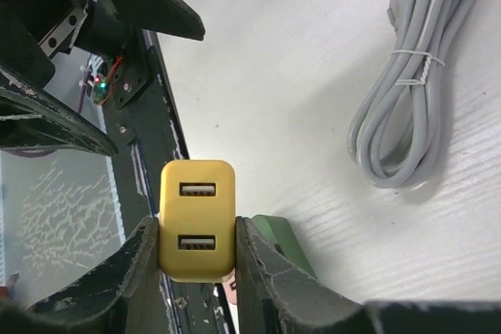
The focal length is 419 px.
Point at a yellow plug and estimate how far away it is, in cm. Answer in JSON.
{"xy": [197, 220], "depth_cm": 13.5}
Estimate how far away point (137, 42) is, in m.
0.531
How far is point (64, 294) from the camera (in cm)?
8.1
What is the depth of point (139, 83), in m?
0.512
